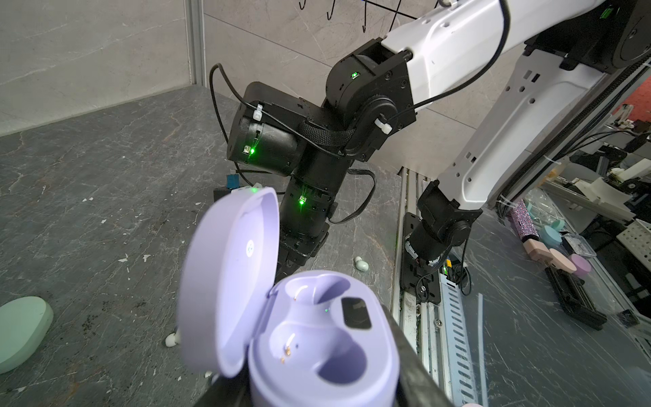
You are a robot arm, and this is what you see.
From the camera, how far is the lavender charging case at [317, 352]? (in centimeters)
6.5 centimeters.
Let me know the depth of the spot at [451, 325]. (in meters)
0.371 meters.
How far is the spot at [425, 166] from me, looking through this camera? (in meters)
0.701 meters.
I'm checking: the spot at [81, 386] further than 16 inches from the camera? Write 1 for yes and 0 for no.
0
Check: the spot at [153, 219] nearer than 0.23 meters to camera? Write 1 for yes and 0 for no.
0
